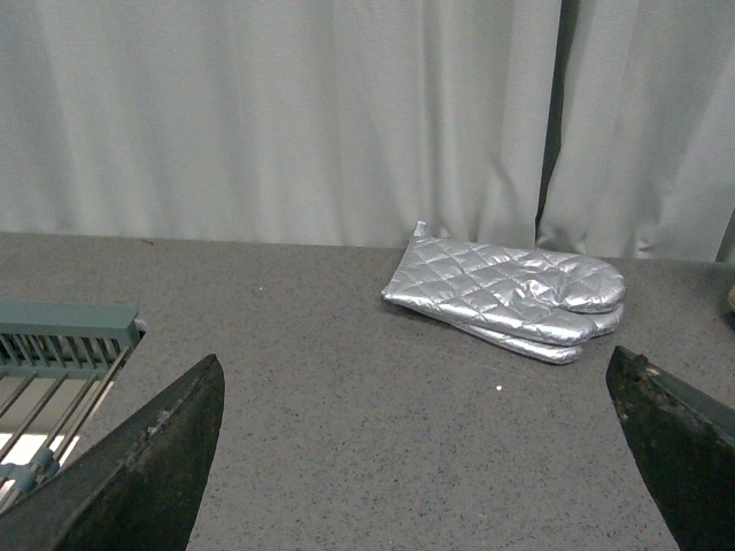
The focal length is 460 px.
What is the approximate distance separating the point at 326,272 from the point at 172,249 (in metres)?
0.22

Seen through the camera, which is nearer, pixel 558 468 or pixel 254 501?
pixel 254 501

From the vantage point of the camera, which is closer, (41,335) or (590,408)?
(590,408)

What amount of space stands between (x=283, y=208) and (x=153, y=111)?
0.646 feet

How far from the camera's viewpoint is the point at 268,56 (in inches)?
20.63

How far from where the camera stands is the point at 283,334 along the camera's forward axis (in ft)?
1.62

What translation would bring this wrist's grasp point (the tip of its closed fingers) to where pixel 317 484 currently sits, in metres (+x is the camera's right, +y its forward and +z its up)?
(-0.049, 0.250, -0.138)

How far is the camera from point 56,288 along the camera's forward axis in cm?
55.8

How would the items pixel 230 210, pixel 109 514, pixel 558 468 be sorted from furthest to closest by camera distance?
pixel 230 210 > pixel 558 468 > pixel 109 514

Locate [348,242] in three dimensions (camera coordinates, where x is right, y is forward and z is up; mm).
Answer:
(-27, 653, 56)

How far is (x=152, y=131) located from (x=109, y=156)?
2.94 inches

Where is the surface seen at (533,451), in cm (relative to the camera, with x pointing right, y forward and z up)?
(13.9, 38.2, -14.2)

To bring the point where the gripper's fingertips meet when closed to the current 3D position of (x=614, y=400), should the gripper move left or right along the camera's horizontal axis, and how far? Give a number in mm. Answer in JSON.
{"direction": "right", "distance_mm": 42}

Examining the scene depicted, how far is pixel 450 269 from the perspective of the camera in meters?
0.54

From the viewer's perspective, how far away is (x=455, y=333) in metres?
0.50

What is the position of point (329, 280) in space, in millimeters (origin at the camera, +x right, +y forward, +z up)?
(-48, 581, 2)

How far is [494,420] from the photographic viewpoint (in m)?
0.41

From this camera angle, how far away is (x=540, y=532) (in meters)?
0.33

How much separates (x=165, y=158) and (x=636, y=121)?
597mm

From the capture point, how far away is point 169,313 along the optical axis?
52.2 centimetres

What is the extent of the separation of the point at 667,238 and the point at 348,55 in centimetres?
49.4

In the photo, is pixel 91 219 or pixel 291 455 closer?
pixel 291 455

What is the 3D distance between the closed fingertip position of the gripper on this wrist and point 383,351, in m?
0.38

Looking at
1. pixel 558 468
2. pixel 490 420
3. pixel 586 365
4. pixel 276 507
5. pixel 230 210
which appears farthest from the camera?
pixel 230 210

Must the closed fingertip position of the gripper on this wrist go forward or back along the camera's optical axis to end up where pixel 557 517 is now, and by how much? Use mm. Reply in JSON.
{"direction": "forward", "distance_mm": 235}

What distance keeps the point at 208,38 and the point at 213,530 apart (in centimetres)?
49.9

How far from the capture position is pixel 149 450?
70 mm
